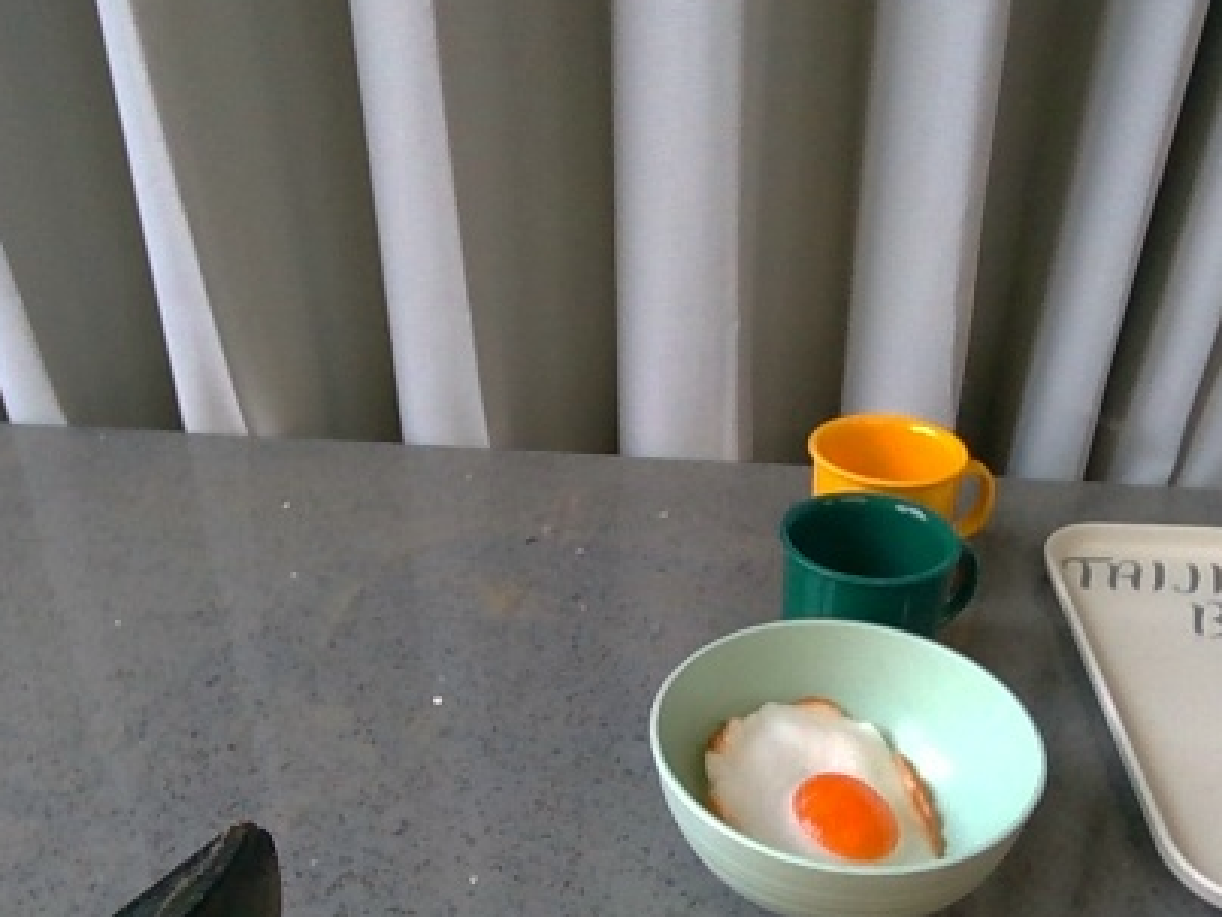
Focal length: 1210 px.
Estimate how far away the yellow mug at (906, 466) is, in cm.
59.9
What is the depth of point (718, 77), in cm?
57.4
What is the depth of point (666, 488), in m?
0.682
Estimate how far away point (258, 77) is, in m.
0.626
